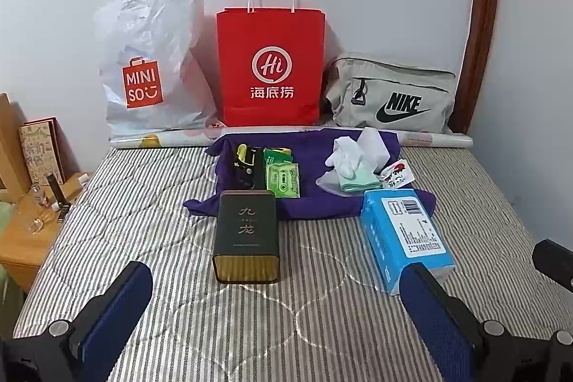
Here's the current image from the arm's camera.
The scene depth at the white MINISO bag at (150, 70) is fifty-three centimetres.
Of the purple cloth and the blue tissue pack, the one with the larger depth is the purple cloth.
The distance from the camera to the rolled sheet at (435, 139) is sixty-five centimetres.
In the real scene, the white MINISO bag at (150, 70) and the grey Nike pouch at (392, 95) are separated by fifty-three centimetres, point to point.
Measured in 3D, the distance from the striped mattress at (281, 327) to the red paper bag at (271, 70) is fifty centimetres.
